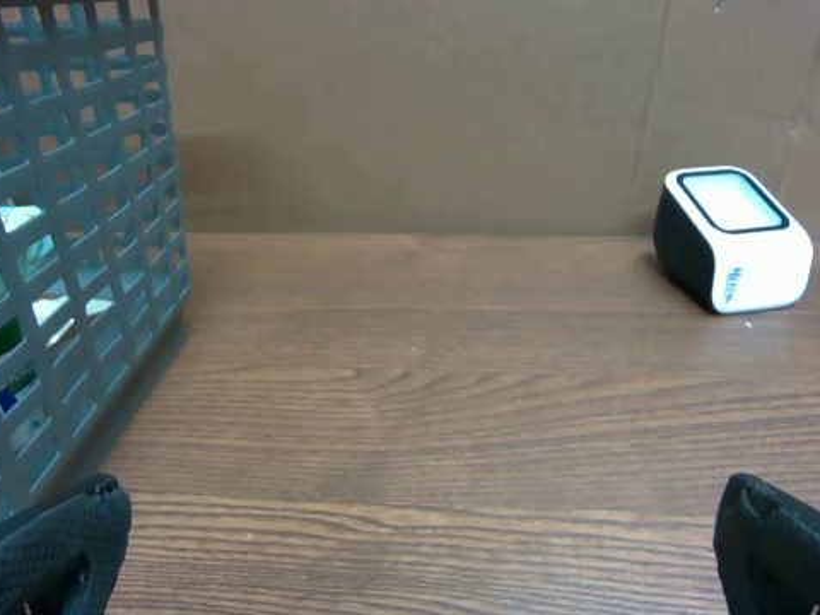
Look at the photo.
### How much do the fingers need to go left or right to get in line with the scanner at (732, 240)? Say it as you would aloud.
right twenty-five centimetres

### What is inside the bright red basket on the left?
The basket is grey-blue, not red; its contents are hard to make out.

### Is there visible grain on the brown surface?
Yes, it has wood grain.

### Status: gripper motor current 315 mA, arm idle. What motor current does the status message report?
The reported gripper motor current is 315 mA.

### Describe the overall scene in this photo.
A wood-grain surface stretches back to a plain brown backing that looks like cardboard. A plastic basket with a grid of openings stands on the left with some items inside, and a small white and black device sits at the far right. Two dark gripper fingertips show at the bottom corners.

